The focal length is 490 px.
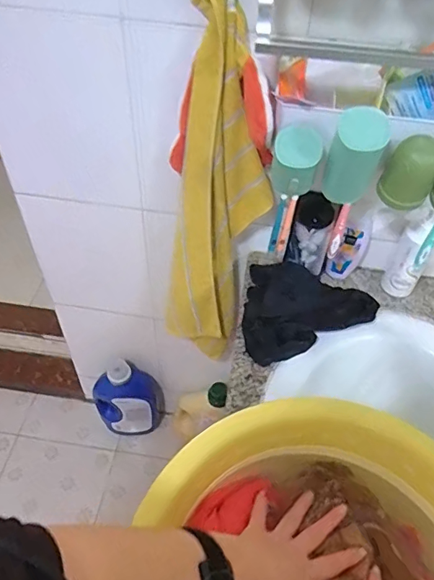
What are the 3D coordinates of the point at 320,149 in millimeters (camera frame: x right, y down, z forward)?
(128, -174, 602)

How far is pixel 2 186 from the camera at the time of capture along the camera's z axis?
188.9 centimetres

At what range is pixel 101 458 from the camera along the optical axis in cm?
145.7

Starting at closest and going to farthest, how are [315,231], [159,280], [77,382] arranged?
[315,231]
[159,280]
[77,382]

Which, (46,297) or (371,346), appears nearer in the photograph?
(371,346)

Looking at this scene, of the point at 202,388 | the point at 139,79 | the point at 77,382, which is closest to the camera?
the point at 139,79

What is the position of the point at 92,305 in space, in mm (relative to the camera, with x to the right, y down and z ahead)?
(-310, 39, 1206)

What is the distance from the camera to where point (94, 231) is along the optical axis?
101.9 centimetres

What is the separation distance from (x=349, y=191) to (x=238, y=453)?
0.376m

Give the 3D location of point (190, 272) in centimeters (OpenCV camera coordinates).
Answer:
(-5.1, -3.3, 94.0)

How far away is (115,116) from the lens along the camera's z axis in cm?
85.1

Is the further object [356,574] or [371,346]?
[371,346]

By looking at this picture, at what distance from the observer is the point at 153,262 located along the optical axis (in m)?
1.052

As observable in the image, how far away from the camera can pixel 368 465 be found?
1.783 feet

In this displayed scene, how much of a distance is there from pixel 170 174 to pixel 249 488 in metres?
0.549

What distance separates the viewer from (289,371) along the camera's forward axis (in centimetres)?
77.7

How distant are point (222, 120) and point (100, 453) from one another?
3.662ft

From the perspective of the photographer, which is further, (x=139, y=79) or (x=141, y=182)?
(x=141, y=182)

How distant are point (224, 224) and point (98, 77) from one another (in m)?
0.315

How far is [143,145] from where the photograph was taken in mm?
849

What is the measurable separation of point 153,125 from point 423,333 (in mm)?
565

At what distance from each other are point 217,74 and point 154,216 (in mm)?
339

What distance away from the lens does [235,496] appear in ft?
1.787
